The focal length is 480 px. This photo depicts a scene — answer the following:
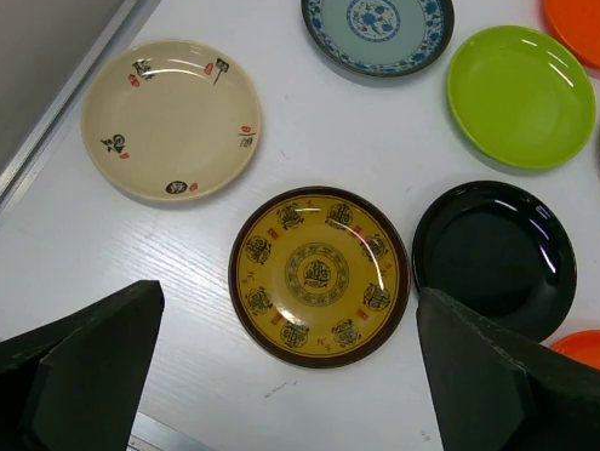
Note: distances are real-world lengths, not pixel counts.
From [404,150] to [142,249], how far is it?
249 millimetres

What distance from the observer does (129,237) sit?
1.309 ft

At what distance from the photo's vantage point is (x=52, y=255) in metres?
0.389

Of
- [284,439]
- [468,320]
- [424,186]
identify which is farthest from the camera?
[424,186]

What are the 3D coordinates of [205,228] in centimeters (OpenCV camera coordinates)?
(-8.0, 0.3, 40.7)

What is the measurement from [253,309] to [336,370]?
0.084 metres

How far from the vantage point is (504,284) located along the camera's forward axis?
16.38 inches

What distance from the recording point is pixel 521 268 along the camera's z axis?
421 mm

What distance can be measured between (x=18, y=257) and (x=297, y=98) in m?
0.275

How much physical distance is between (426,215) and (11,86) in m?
0.368

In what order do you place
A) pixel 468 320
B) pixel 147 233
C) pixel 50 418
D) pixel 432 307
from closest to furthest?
pixel 50 418, pixel 468 320, pixel 432 307, pixel 147 233

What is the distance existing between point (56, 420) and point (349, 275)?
1.075ft

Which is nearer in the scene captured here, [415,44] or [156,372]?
[156,372]

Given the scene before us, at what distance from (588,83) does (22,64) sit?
523 millimetres

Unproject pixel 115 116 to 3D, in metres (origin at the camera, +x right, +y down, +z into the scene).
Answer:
(-0.160, -0.094, 0.417)

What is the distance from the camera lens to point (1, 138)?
41.4 centimetres

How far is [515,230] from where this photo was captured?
43.0cm

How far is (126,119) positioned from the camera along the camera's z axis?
41.9cm

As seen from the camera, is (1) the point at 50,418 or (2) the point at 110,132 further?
(2) the point at 110,132

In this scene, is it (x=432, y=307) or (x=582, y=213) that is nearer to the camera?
(x=432, y=307)

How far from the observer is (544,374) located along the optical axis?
7.7cm

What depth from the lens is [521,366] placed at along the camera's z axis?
3.22 inches

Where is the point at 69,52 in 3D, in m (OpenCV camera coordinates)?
(-0.213, -0.160, 0.446)
